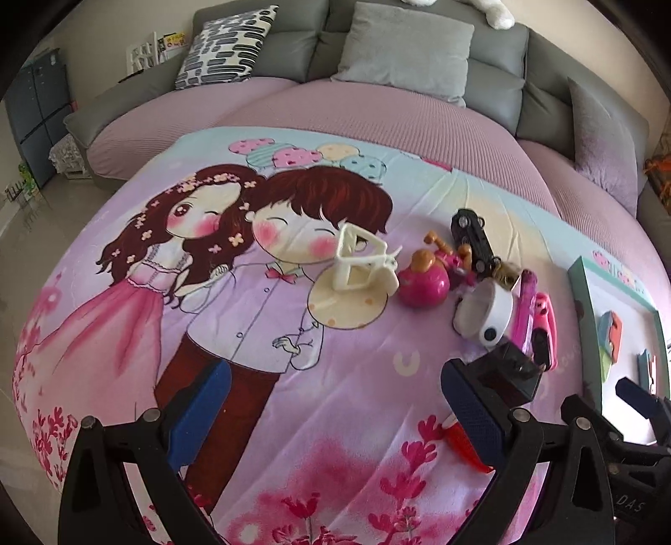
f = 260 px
> Answer this for the image: pixel (471,200) closer to the camera than pixel (496,416)? (yes/no)
no
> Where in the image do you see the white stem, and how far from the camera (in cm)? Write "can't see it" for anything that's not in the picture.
can't see it
> Where in the image do you see the cartoon-printed sheet, and how far from the camera (in cm)? Write "can't see it" for anything that's not in the picture.
(235,302), 19.1 centimetres
> i need the depth for pixel (335,290)
Tell me briefly.
About 20.3 centimetres from the camera.
